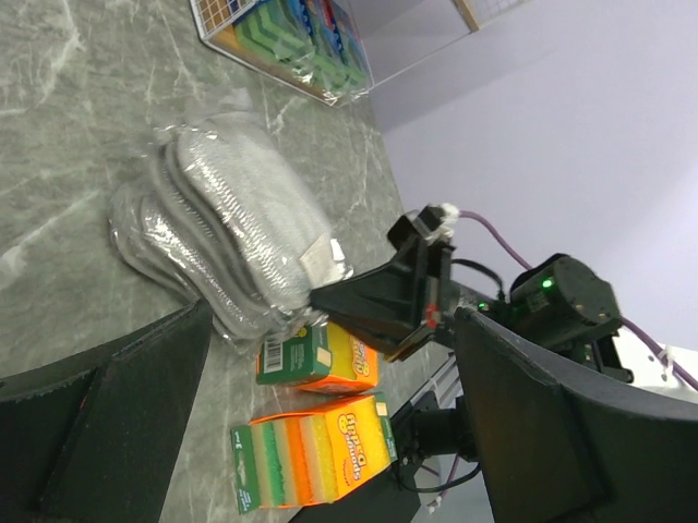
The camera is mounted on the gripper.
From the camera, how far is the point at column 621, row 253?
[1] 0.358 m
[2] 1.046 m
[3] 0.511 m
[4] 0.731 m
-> 4
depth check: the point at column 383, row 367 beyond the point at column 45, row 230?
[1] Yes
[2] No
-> 1
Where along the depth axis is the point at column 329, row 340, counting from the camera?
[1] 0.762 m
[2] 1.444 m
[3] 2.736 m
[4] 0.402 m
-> 4
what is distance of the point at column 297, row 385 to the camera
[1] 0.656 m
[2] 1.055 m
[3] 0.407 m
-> 3
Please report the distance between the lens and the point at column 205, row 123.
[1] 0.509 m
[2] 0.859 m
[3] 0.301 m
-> 3
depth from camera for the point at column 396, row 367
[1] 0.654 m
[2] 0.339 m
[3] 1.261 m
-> 1
